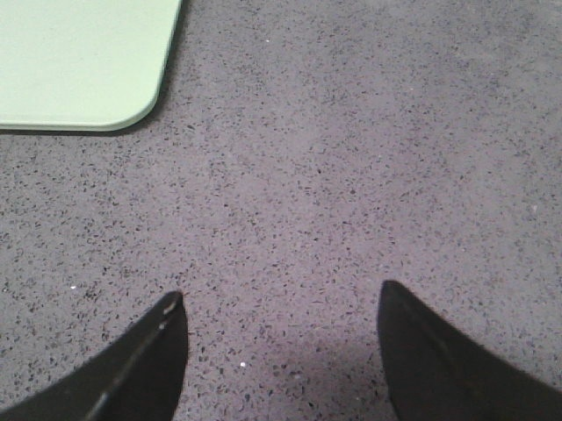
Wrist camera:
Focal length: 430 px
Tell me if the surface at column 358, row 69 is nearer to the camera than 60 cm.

Yes.

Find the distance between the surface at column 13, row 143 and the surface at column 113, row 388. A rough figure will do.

Around 29 cm.

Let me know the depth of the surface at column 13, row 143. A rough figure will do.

Approximately 30 cm.

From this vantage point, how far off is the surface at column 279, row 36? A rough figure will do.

Around 37 cm.

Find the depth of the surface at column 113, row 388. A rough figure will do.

It's roughly 7 cm from the lens.

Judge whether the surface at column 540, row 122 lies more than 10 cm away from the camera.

Yes.

